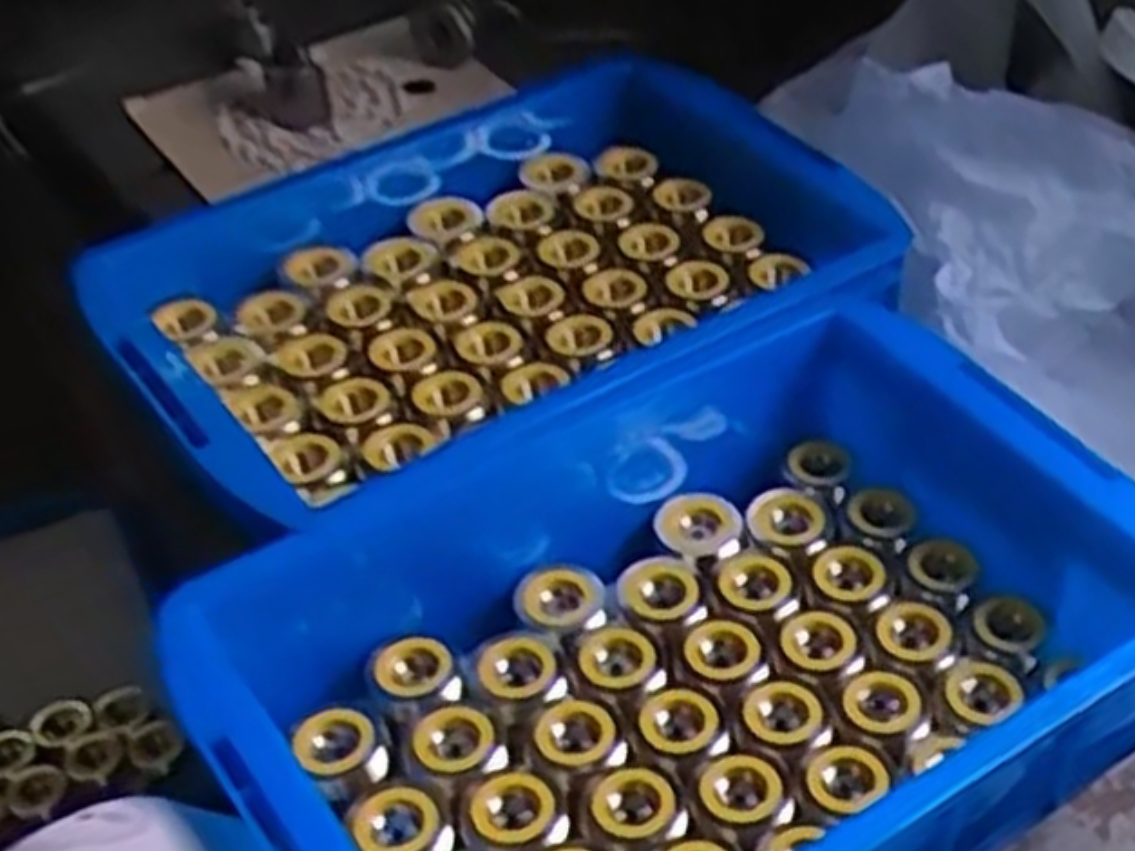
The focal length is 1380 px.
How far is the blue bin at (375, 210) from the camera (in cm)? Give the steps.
Endpoints: (154, 419), (831, 160)
Physical span ≈ 36.5 cm
Span in pixels = √((831 − 154)² + (419 − 160)²) = 725 px
Distance = focal length × physical span / span in pixels = 1380 × 36.5 / 725 = 69.5 cm
